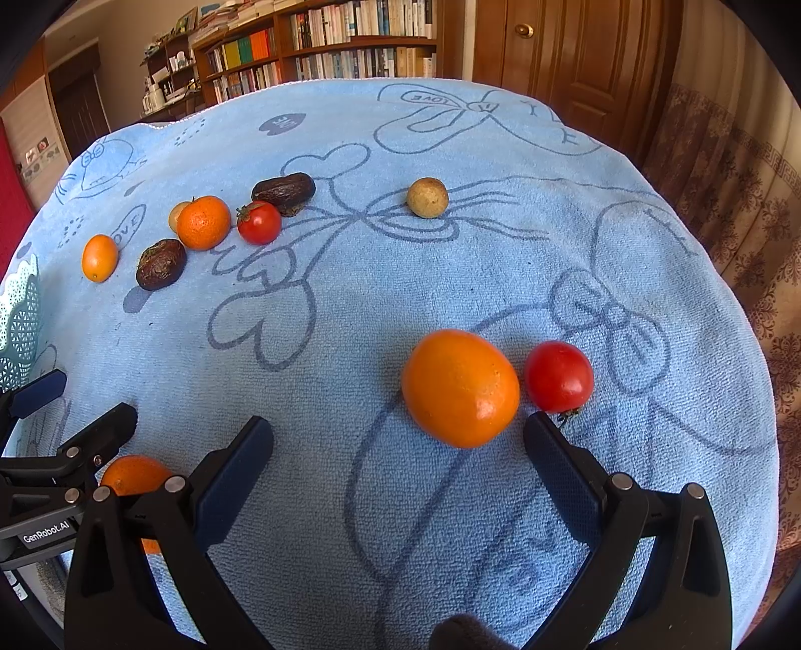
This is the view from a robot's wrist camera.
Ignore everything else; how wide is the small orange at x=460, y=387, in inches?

I'd estimate 1.5 inches.

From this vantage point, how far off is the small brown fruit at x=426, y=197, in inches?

About 6.6 inches from the camera.

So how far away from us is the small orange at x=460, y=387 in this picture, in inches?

3.5 inches, roughly.

